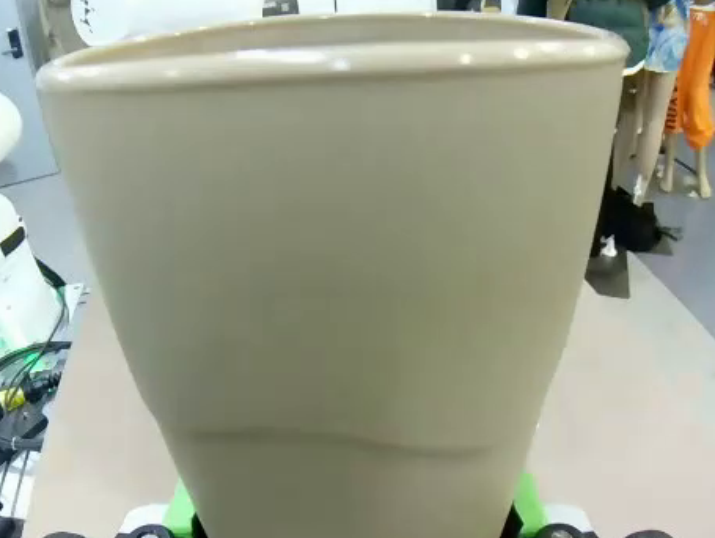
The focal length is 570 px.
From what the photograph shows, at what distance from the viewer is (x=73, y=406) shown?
515 millimetres

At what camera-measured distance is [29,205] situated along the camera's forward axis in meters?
3.224

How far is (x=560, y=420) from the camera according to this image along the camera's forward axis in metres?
0.457

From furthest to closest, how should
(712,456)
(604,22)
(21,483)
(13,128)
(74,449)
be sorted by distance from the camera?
(604,22) → (13,128) → (21,483) → (74,449) → (712,456)

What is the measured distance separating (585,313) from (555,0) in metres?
1.522

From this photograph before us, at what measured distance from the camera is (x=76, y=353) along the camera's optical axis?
23.12 inches

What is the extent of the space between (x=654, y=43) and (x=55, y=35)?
11.700 feet

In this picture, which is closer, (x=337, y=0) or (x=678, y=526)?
(x=678, y=526)

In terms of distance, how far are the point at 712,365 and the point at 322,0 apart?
3.345 metres

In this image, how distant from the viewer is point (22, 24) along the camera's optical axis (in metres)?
3.034

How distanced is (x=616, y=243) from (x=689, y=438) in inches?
77.56

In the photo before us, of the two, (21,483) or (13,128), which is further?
(13,128)

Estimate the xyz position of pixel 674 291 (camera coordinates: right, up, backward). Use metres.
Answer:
(1.217, -0.078, -1.956)

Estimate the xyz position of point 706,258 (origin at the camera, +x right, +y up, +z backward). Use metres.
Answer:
(1.490, 0.056, -2.125)

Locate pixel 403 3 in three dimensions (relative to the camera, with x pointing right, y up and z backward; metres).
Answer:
(0.337, 1.953, -3.891)

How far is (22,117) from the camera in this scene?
10.969 ft

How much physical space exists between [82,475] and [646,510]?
1.547 ft

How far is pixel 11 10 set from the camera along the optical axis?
2.948 meters

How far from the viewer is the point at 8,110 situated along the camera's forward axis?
0.724 m

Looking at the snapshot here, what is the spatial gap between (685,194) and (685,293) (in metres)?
0.926

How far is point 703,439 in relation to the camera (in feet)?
1.359

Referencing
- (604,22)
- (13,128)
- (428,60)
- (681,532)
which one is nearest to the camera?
(428,60)
